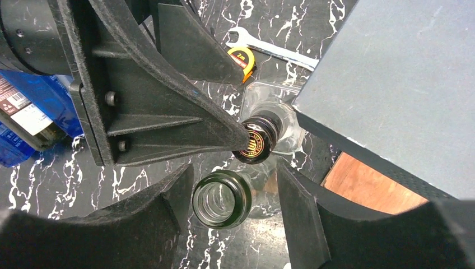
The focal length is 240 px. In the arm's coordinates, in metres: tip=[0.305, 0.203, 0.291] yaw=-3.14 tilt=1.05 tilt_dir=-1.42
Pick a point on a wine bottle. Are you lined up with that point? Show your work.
Wine bottle: at (221, 199)
Where the gripper would land, going straight down: (234, 168)
Gap right in the image ≈ -0.002 m
Gap up in the image ≈ -0.017 m
Image right, in the arm's axes = (cos(yaw), sin(yaw)) = (cos(-3.14), sin(-3.14)) = (-1.000, -0.002)
Image up, in the arm's axes = (-sin(yaw), cos(yaw)) = (0.002, -1.000)
Move = gap right × image right + gap up × image up = -0.002 × (-1.000, -0.002) + (-0.017) × (0.002, -1.000) = (0.002, 0.017) m
Target = tip + move = (0.305, 0.203) + (0.002, 0.017) = (0.307, 0.220) m
Distance to move = √(0.002² + 0.017²) = 0.017 m
Lined up (within 0.02 m)? 0.017 < 0.02, so yes
